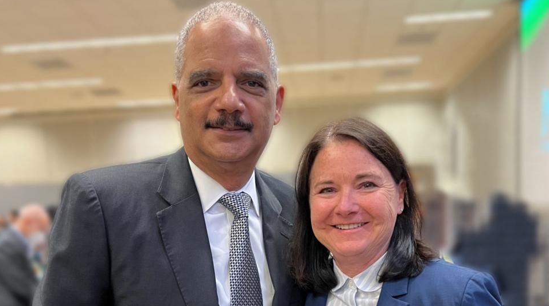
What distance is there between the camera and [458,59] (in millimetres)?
9494

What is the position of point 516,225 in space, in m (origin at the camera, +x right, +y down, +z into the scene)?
(2.75, 0.83, 6.70)

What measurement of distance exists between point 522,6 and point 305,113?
5373 millimetres

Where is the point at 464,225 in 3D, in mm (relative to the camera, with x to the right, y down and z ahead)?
(3096, 1183, 9597)

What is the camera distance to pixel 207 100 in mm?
1487

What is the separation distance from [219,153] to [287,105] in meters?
10.4

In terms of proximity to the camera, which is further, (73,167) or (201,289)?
(73,167)

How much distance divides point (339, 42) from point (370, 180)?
6.81 meters

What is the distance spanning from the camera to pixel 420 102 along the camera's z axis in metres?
11.6

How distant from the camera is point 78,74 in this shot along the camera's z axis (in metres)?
9.38

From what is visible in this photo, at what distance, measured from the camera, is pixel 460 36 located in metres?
8.15

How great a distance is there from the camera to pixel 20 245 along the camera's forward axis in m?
4.73

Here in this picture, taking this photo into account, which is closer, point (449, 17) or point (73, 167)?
point (449, 17)

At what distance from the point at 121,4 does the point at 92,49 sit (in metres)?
1.85

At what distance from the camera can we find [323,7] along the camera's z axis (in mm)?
6558

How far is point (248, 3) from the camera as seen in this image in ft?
21.0

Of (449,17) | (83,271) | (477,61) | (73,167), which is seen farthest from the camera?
(73,167)

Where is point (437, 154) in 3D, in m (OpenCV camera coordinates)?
(3.13, 0.03, 11.31)

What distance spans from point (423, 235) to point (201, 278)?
0.58m

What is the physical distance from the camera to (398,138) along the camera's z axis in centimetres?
1153

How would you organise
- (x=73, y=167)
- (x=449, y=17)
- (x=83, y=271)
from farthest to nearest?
1. (x=73, y=167)
2. (x=449, y=17)
3. (x=83, y=271)

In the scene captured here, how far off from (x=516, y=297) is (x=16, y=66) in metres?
7.42
